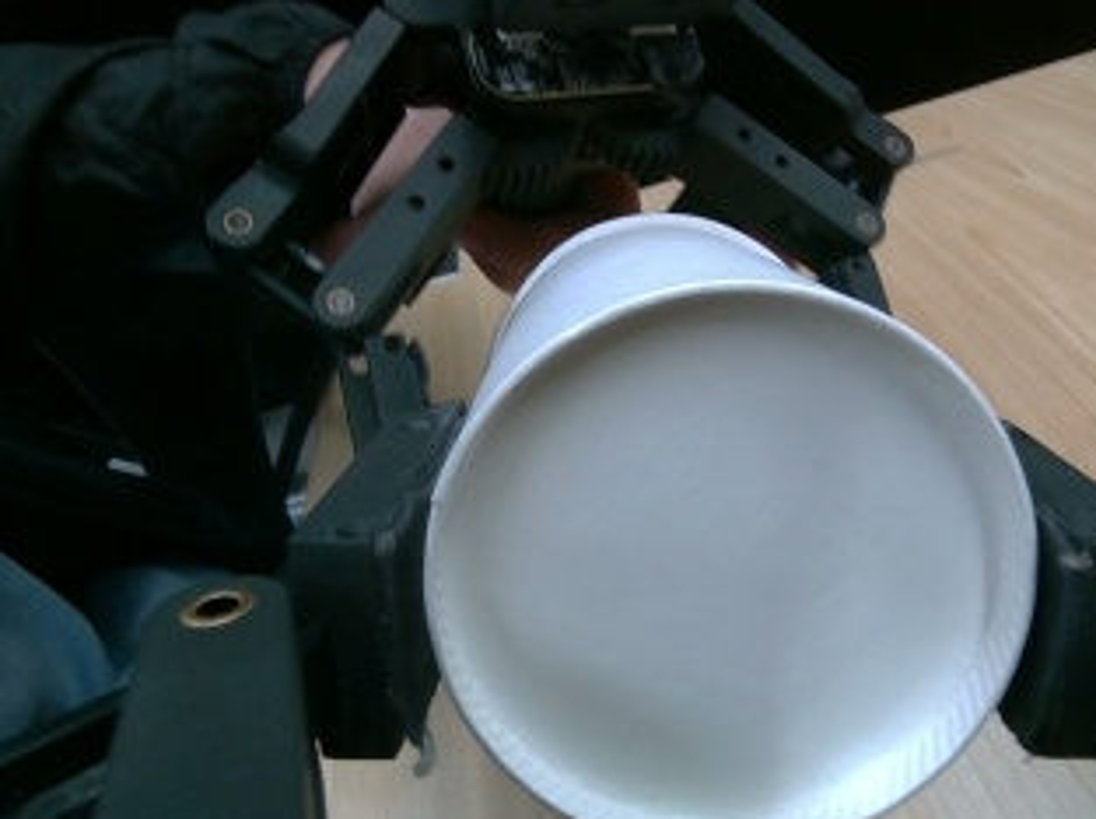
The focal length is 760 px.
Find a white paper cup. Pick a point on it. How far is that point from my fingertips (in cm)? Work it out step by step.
Where the fingertips would meet: at (688, 460), depth ≈ 11.2 cm
White paper cup: at (730, 558), depth ≈ 7.3 cm
Ahead = object depth - fingertip depth = 7.3 - 11.2 = -3.9 cm
Right of the fingertips ≈ 0.1 cm
Down from the fingertips ≈ 0.7 cm
Straight-line distance = √(ahead² + right² + down²) = √((-3.9)² + 0.1² + 0.7²) = 4.0 cm
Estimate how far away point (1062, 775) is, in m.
0.194
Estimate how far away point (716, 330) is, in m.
0.069
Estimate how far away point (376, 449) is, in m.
0.084
